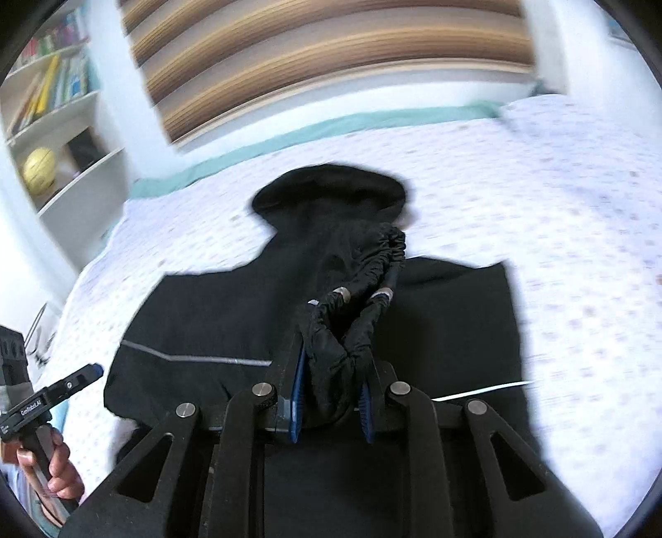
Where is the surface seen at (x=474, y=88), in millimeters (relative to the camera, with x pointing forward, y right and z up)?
(554, 476, 616)

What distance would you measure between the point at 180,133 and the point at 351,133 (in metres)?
0.658

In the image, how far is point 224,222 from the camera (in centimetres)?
59.4

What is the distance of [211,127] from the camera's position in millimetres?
747

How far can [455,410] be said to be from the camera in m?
0.066

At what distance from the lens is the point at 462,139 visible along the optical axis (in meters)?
0.546

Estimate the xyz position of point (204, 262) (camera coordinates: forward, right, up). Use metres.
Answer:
(0.509, -0.265, 0.035)

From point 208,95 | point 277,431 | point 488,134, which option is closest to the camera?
point 277,431

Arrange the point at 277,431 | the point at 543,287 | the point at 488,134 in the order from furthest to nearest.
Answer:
the point at 488,134 > the point at 543,287 > the point at 277,431

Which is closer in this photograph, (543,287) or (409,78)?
(543,287)

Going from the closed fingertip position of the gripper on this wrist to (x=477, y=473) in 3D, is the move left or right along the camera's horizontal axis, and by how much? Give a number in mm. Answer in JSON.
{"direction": "right", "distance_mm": 36}

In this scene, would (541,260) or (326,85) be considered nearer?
(541,260)

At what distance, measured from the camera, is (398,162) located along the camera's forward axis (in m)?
0.555

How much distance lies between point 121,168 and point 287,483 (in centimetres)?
147.8

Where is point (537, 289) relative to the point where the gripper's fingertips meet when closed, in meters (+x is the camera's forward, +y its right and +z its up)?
(0.127, 0.278, 0.022)

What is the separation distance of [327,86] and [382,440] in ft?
2.906

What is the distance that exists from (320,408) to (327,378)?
0.014m

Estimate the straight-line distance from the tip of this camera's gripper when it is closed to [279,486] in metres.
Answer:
0.123

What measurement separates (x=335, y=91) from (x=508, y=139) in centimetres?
54.6

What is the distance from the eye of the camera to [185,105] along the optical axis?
679 millimetres

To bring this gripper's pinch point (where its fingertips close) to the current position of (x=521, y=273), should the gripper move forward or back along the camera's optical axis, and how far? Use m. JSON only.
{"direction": "forward", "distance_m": 0.153}

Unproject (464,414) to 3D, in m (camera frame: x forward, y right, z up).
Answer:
(0.062, 0.041, -0.041)

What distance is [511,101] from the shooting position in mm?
535

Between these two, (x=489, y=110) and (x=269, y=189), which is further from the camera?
(x=489, y=110)

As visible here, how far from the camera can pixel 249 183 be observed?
0.692 meters

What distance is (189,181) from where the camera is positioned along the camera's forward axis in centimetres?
85.4

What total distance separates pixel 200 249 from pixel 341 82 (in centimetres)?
65.4
